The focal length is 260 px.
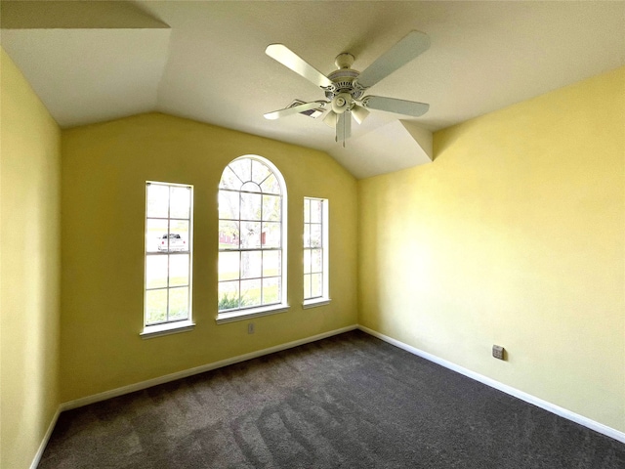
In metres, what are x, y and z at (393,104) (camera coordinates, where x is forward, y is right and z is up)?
(1.78, 0.54, 0.87)

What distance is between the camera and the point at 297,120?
2881 millimetres

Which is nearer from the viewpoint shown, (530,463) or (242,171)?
(530,463)

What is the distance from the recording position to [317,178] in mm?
3857

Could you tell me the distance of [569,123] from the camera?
7.21ft

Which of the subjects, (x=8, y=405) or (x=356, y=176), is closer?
(x=8, y=405)

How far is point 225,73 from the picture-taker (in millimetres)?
1996

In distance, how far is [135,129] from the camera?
8.46ft

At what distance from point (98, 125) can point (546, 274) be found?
4236mm

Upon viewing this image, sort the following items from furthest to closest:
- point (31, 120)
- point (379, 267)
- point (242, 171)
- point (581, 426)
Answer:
point (379, 267) → point (242, 171) → point (581, 426) → point (31, 120)

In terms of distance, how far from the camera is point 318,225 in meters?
4.07

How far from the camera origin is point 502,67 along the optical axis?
1967 mm

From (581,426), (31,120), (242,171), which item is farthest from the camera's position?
(242,171)

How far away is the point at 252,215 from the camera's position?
3.40 meters

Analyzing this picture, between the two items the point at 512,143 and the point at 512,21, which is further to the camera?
the point at 512,143

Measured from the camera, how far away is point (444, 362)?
10.1 feet

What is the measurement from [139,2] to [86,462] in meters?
2.76

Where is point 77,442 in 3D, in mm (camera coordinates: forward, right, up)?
(1915, -1698, -1500)

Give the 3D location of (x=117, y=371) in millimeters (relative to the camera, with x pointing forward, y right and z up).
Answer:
(2480, -1824, -1285)

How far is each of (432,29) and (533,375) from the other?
115 inches

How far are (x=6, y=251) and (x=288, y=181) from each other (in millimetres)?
2652

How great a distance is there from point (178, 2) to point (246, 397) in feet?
9.52

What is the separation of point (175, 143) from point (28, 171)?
1294mm
